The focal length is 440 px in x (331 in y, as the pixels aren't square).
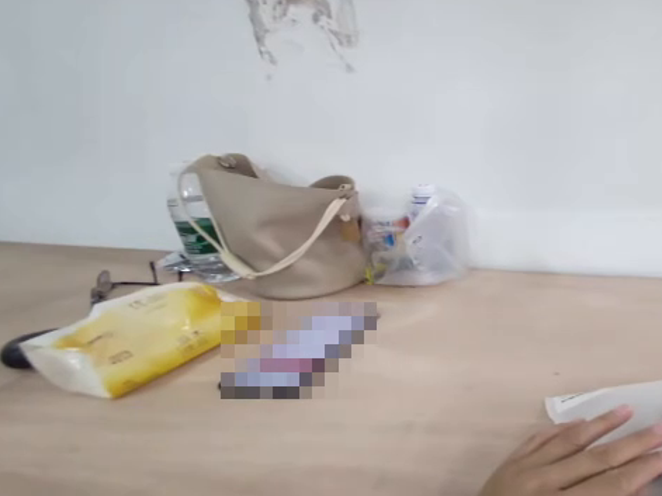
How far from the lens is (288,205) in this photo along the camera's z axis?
0.581m

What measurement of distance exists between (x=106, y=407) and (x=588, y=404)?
1.363 ft

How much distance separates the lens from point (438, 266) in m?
0.593

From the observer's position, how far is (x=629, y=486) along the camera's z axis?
0.625 ft

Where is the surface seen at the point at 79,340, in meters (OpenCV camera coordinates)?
(-0.194, 0.105, 0.527)

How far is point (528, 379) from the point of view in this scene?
382 mm

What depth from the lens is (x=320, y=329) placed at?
0.550m

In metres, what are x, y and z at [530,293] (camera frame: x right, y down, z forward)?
(0.244, 0.081, 0.547)

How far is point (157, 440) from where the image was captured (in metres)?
0.445

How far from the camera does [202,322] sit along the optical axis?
572 millimetres

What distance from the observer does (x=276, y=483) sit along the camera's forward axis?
35.8cm

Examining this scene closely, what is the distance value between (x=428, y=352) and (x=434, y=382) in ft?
0.174

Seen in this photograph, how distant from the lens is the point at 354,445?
0.368 meters

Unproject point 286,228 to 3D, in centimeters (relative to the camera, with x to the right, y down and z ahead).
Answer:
(-4.5, -3.2, 60.0)
